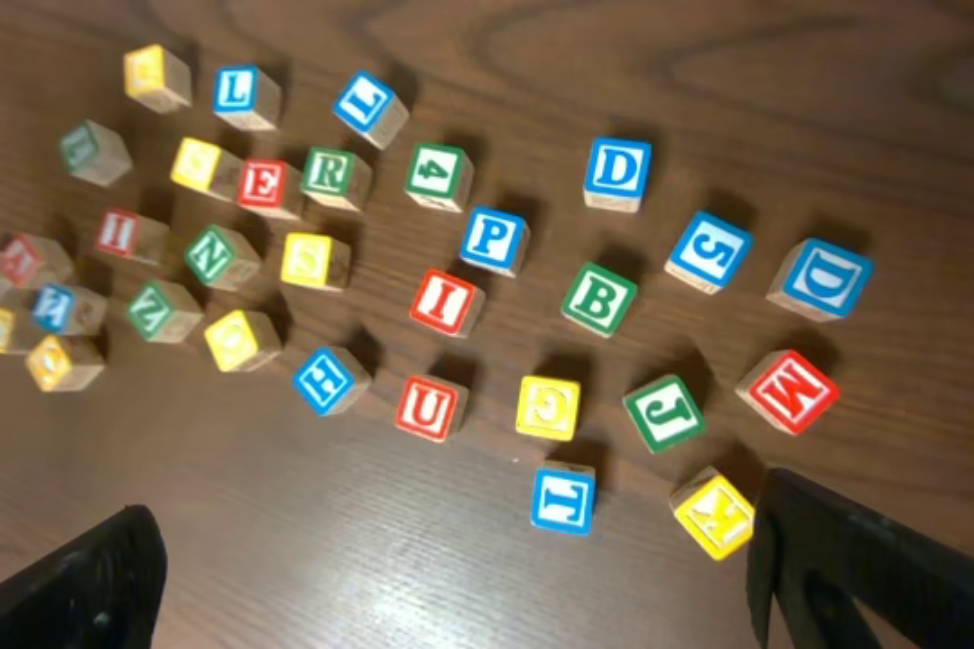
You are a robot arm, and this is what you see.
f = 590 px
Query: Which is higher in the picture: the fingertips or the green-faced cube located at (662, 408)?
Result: the green-faced cube located at (662, 408)
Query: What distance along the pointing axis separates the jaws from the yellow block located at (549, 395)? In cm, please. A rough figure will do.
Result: 19
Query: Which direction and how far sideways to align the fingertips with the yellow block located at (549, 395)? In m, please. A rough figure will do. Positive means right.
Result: 0.06
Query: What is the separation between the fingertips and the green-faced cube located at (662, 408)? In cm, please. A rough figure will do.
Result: 23
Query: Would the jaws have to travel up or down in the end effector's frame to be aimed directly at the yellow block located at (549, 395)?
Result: down
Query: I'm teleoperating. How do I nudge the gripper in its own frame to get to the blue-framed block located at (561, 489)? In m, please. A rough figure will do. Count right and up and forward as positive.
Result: (0.06, -0.13, 0.17)
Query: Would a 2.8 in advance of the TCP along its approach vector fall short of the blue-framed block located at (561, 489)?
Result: yes
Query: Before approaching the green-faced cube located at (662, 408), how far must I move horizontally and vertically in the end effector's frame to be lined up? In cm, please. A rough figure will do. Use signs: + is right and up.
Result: (11, -9)
